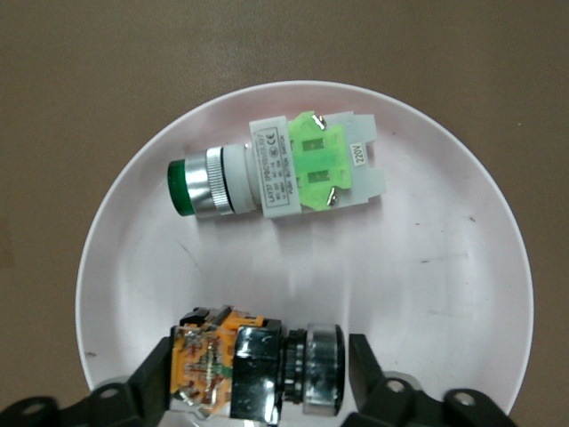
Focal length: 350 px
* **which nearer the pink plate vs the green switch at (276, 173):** green switch
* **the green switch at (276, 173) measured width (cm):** 3.7
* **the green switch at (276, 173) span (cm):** 7.7
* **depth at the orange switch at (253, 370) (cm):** 12.3
